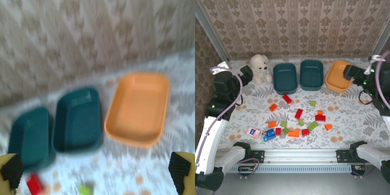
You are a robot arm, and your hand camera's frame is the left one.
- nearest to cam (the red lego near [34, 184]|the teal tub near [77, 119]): The red lego.
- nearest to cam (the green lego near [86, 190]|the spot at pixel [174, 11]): The green lego near [86, 190].
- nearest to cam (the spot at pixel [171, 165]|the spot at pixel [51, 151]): The spot at pixel [171, 165].
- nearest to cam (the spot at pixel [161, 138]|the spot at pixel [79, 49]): The spot at pixel [161, 138].
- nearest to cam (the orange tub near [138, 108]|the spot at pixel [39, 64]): The orange tub near [138, 108].
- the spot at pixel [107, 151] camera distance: 502 mm.
